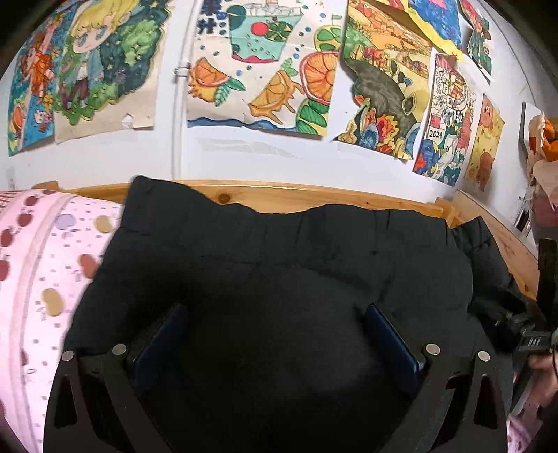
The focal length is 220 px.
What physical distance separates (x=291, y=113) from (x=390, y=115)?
0.226 meters

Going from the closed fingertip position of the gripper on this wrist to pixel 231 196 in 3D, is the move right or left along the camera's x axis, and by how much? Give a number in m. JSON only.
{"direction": "left", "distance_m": 0.073}

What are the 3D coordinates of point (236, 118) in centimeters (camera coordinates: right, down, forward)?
(-6.7, -21.4, 32.2)

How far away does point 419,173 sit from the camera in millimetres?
465

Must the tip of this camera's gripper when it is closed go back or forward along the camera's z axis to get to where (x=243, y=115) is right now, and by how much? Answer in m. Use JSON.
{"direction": "forward", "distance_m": 0.190}

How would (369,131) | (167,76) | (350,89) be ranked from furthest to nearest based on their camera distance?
(369,131)
(350,89)
(167,76)

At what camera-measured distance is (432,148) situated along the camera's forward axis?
1.390 feet

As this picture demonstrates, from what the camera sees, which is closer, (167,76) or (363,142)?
(167,76)

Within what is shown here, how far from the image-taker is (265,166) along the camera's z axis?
0.388 metres

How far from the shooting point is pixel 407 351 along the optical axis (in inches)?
2.60

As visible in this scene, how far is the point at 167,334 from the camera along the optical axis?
86 millimetres

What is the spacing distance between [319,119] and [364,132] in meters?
0.107

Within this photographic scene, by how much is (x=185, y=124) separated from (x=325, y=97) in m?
0.258

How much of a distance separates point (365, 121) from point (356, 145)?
59 mm

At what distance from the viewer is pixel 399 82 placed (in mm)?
308

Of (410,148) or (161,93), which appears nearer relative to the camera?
(161,93)

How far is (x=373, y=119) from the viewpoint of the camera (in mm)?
364

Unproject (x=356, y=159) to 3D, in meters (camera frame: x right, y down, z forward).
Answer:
(0.172, -0.180, 0.413)

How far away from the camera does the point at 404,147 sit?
0.413 meters

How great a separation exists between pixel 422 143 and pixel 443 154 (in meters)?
0.111

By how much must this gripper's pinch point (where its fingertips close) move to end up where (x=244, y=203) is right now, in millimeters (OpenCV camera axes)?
(-51, -102, 223)

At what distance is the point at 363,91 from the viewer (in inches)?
12.62

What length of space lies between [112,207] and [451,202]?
0.775 metres

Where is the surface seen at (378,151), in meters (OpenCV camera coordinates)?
(0.228, -0.206, 0.411)

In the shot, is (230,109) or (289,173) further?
(289,173)

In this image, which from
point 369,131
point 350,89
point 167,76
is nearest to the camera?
point 167,76

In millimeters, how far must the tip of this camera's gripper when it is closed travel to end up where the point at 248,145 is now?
313
